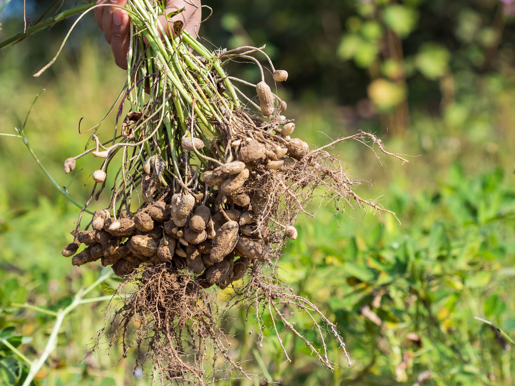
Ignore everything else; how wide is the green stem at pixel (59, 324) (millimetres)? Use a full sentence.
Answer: The real-world width of the green stem at pixel (59, 324) is close to 7 mm.
